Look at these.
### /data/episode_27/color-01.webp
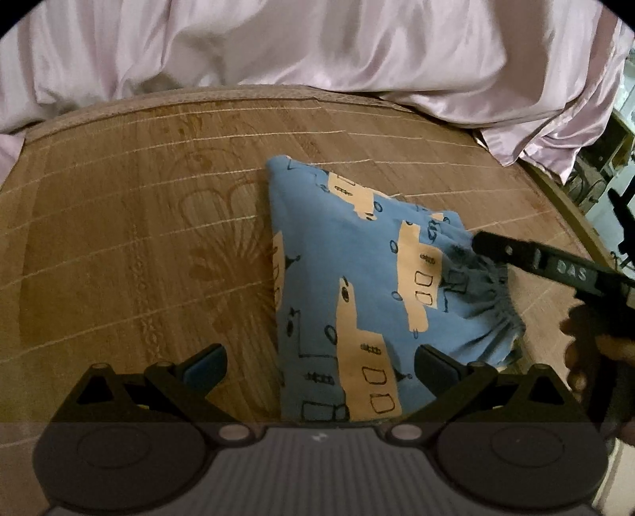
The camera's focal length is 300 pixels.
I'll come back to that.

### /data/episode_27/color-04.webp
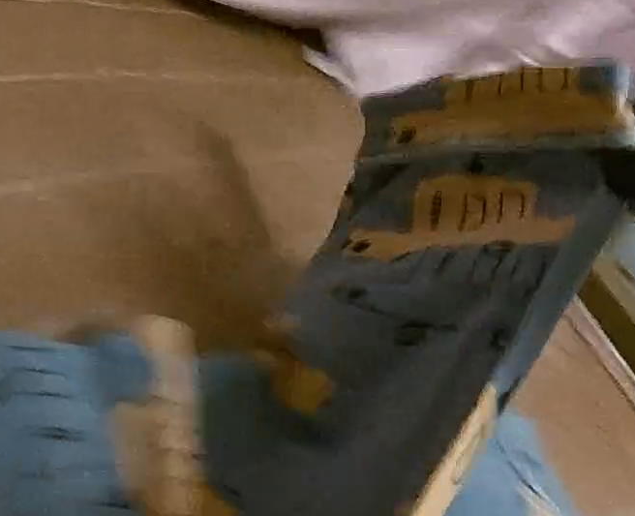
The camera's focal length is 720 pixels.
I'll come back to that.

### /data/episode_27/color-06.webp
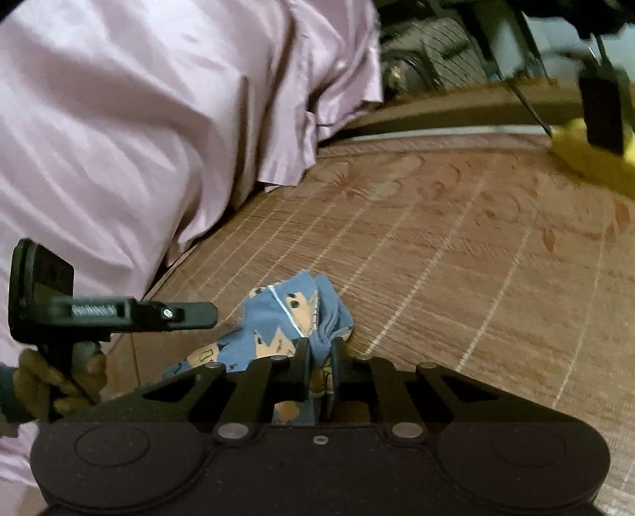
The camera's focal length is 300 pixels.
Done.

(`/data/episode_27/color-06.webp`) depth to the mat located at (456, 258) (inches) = 8.0
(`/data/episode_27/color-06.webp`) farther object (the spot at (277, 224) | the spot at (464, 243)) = spot at (277, 224)
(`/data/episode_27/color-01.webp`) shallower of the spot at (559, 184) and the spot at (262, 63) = spot at (262, 63)
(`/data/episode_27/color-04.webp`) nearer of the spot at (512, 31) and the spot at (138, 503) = spot at (138, 503)
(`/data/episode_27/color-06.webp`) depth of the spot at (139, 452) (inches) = 1.8
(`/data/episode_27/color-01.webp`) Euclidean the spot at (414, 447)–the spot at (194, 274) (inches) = 6.5
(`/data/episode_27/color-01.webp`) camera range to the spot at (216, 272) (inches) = 7.3
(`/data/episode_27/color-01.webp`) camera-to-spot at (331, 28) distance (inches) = 13.1
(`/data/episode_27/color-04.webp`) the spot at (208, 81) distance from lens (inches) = 16.4
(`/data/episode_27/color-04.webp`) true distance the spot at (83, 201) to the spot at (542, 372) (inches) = 13.0
